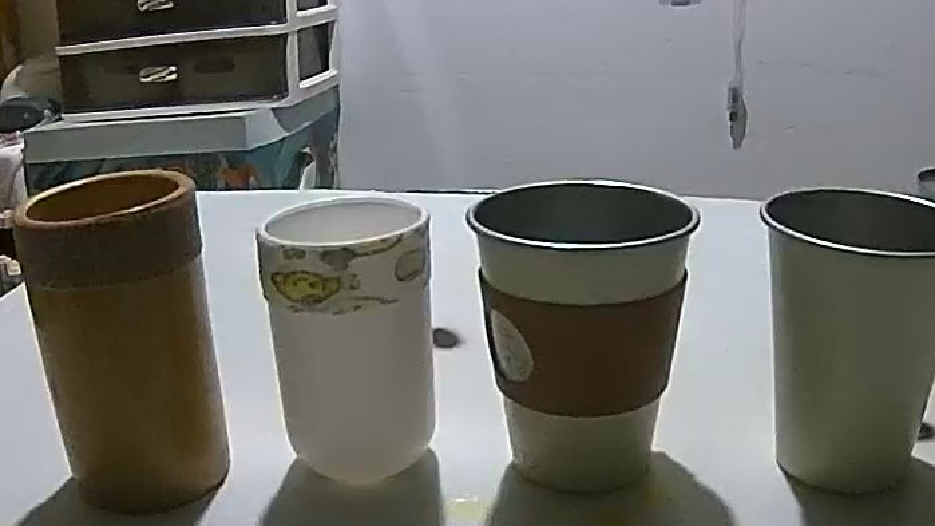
**How long is the white cup located at [345, 269] at its longest point?
[A] 0.052 m [B] 0.113 m [C] 0.024 m [D] 0.011 m**
B

**Tell me the width of the white cup located at [345, 269] in the real world.
[A] 0.110 m [B] 0.059 m**
B

**How far from the camera would you say the white cup located at [345, 269] is?
[A] 0.685 m [B] 0.171 m [C] 0.343 m [D] 1.371 m**
C

